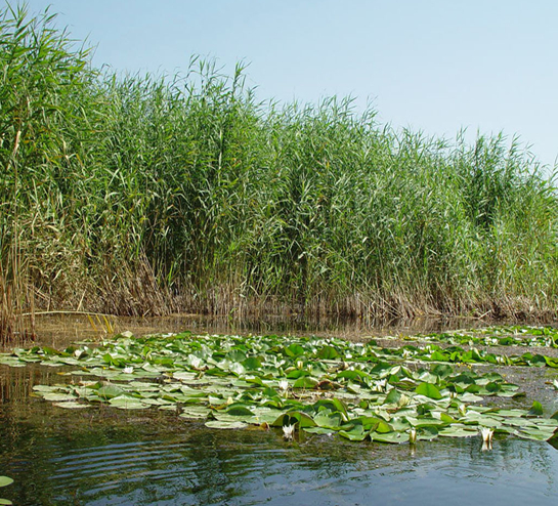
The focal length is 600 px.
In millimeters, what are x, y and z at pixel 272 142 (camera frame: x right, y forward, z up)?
(-94, 9159, 1687)

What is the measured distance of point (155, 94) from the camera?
894cm

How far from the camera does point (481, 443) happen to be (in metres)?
2.58

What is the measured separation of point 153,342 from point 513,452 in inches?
128

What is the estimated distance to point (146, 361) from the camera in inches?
164

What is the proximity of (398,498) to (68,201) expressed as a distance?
6200 millimetres

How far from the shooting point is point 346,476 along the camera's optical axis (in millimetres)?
2116

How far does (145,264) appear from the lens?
26.2ft

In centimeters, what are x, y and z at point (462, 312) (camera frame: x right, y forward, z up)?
(294, 949, -96)

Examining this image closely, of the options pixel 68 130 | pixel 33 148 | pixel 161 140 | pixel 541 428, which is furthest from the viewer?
pixel 161 140

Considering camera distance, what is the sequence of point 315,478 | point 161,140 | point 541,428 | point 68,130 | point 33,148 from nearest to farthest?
point 315,478
point 541,428
point 33,148
point 68,130
point 161,140

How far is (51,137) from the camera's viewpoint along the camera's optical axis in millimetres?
5146

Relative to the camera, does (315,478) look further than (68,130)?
No

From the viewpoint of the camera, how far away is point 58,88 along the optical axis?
543cm

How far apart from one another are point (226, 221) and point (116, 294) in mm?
1765

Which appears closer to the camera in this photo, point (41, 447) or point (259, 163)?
point (41, 447)

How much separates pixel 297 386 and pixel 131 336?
260cm

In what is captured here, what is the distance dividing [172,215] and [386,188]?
3416 mm

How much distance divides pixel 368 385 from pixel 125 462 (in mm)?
1720

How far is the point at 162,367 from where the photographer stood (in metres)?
4.04

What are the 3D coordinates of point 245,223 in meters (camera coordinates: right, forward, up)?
(-0.47, 8.39, 0.41)

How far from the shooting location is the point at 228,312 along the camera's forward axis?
8313 mm
